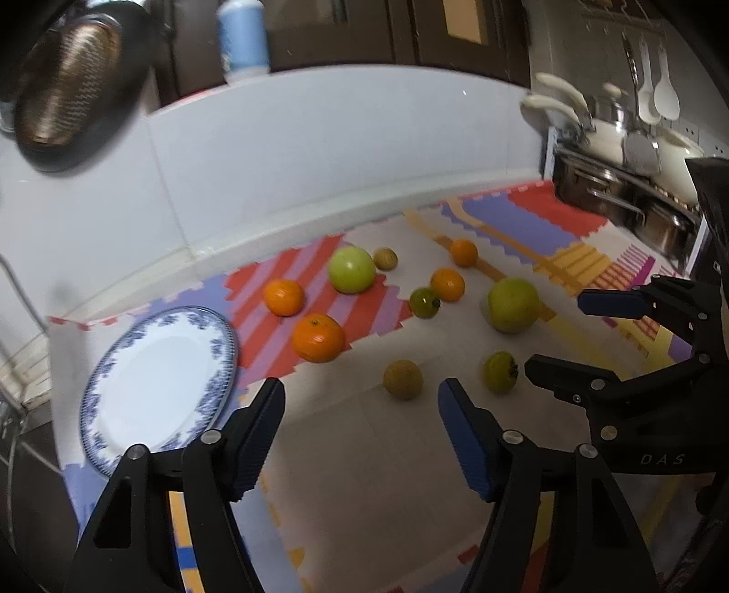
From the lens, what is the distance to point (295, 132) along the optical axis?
0.292 metres

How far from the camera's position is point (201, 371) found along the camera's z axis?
0.741ft

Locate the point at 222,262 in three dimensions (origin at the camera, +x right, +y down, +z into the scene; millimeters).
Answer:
(-184, -64, 335)

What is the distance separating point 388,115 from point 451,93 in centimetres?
12.6

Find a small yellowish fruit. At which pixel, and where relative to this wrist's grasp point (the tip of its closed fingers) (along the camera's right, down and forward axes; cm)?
[402, 379], offset (2.9, 1.3, 5.7)

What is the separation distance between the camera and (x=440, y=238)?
0.371 m

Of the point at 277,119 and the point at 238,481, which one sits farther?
the point at 277,119

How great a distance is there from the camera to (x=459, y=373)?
0.209 metres

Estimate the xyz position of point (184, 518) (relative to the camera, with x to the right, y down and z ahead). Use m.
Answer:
(-0.126, 0.148, 0.128)

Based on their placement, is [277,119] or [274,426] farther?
[277,119]

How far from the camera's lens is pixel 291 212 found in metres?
0.355

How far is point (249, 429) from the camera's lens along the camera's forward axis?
0.080 m

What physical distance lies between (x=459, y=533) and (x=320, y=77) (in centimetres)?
45.4

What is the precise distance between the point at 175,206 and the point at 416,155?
351mm

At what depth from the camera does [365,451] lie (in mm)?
170

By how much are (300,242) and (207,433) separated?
326 millimetres

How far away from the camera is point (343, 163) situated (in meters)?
0.344

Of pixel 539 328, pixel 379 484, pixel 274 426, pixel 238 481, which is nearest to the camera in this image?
pixel 238 481
